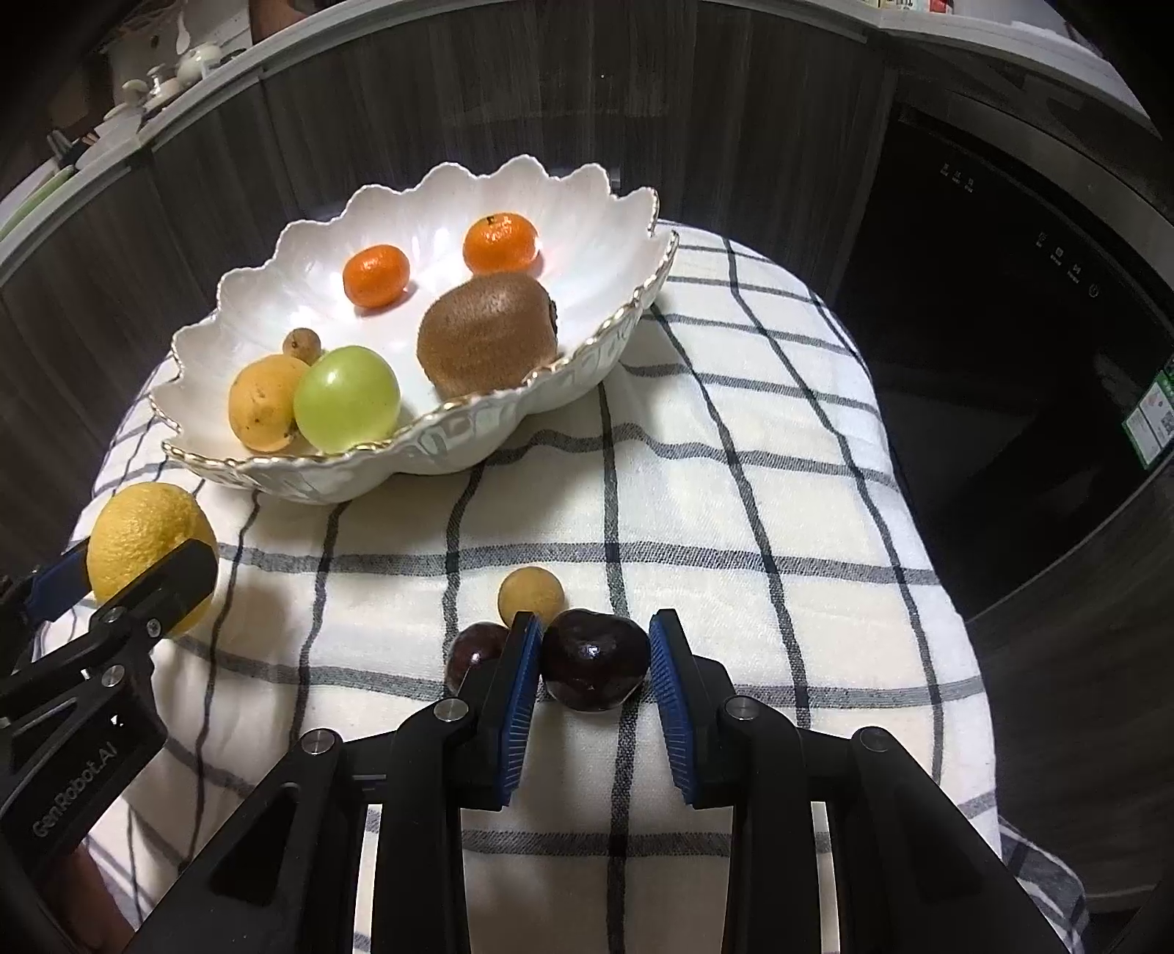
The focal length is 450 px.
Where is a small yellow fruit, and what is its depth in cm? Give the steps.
Location: (530, 593)
Opposite edges: (497, 598), (564, 593)
Apparent size = √((564 − 497)² + (598 − 593)²) = 67 px
Actual size ≈ 2.2 cm
Depth = focal length × actual size ÷ apparent size = 450 × 2.2 ÷ 67 = 14.8 cm
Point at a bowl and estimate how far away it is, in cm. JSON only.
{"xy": [243, 294], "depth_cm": 20.9}
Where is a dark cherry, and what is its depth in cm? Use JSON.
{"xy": [595, 659], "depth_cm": 11.1}
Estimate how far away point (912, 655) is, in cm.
13.9
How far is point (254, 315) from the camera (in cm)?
21.8
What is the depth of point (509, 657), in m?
0.094
